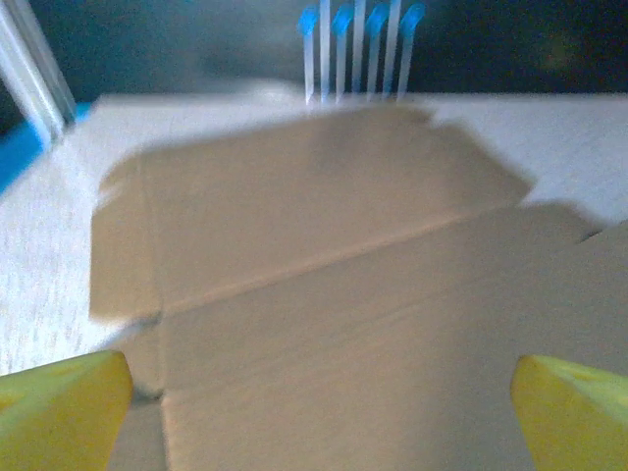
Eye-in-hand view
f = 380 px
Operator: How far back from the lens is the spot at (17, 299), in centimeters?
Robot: 24.8
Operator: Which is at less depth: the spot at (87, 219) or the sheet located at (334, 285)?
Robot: sheet located at (334, 285)
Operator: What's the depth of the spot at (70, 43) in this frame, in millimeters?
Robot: 432
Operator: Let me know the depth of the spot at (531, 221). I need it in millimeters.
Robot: 294
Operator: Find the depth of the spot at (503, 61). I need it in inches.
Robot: 16.8
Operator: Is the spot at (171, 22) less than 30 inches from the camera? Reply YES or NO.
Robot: YES
